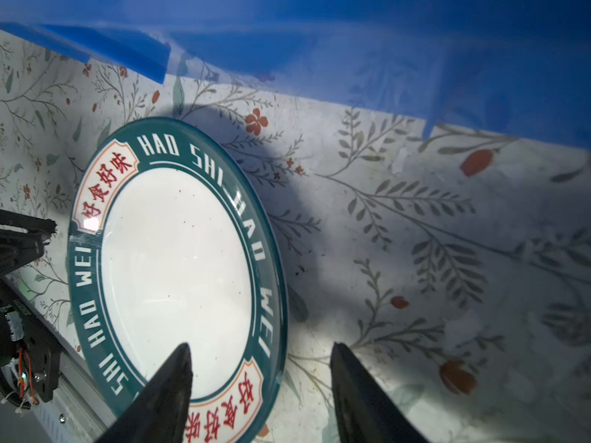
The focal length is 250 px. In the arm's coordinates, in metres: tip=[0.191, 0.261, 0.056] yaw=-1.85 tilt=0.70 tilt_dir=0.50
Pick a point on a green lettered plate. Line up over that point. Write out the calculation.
Green lettered plate: pixel (176, 274)
Where the gripper would land: (284, 334)
Gap right in the image ≈ -0.089 m
Gap up in the image ≈ 0.014 m
Image right, in the arm's axes = (cos(yaw), sin(yaw)) = (cos(-1.85), sin(-1.85)) = (-0.276, -0.961)
Image up, in the arm's axes = (-sin(yaw), cos(yaw)) = (0.961, -0.276)
Move = gap right * image right + gap up * image up = -0.089 * (-0.276, -0.961) + 0.014 * (0.961, -0.276) = (0.038, 0.082) m
New position = tip + move = (0.191, 0.261) + (0.038, 0.082) = (0.229, 0.343) m
Distance to move = sqrt(0.038^2 + 0.082^2) = 0.090 m
Lined up to begin with (within 0.02 m)? 0.090 >= 0.02, so no
